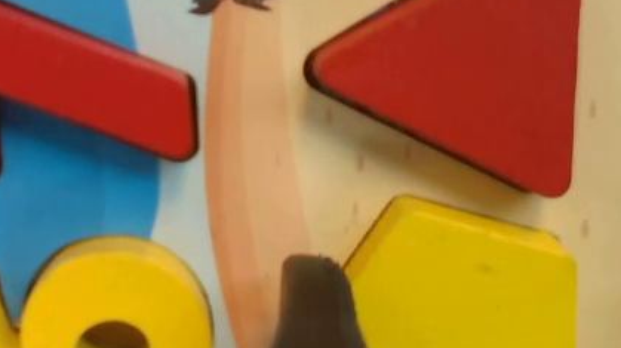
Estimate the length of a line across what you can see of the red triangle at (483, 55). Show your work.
Physical span ≈ 3.2 cm
Endpoints: (321, 45), (577, 61)
Span in pixels = √((577 − 321)² + (61 − 45)²) = 256 px
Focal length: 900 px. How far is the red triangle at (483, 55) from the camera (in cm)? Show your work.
Distance = focal length × physical span ÷ span in pixels = 900 × 3.2 ÷ 256 = 11.2 cm
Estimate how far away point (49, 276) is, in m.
0.122
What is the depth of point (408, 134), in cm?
11.8
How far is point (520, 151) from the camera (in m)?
0.117
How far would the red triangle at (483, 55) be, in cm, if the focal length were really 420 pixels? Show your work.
Distance = focal length × physical span ÷ span in pixels = 420 × 3.2 ÷ 256 = 5.2 cm
